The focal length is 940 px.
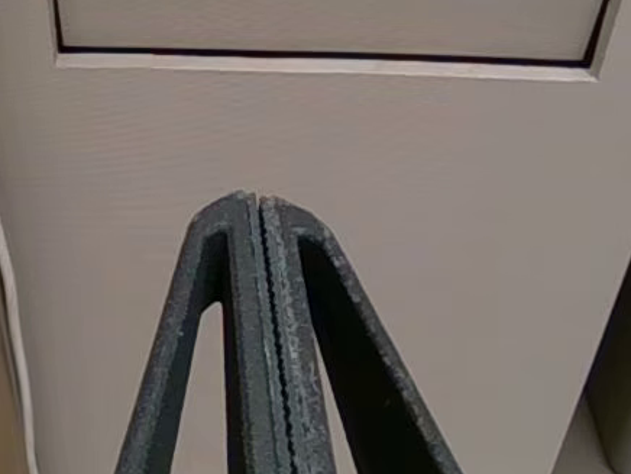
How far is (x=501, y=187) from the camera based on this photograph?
0.599 metres

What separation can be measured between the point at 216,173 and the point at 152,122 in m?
0.052

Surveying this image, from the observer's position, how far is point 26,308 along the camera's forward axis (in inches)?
25.46

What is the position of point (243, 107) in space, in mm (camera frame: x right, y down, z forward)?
(-44, -75, 554)

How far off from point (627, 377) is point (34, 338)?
23.11 inches

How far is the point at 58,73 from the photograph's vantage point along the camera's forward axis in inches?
20.98

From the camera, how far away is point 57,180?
581 mm

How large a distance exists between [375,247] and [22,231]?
23.1 centimetres

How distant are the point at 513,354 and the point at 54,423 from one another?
1.158ft

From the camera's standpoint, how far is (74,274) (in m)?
0.629

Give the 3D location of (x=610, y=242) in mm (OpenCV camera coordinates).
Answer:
(181, 4, 627)

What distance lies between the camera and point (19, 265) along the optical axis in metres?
0.623

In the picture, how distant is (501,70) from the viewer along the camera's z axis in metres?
0.555

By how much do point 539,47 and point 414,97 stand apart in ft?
0.244

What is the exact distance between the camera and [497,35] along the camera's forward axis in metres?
0.553

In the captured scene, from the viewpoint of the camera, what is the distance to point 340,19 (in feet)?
1.781

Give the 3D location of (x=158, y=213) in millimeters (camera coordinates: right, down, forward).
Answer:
(-102, -15, 599)
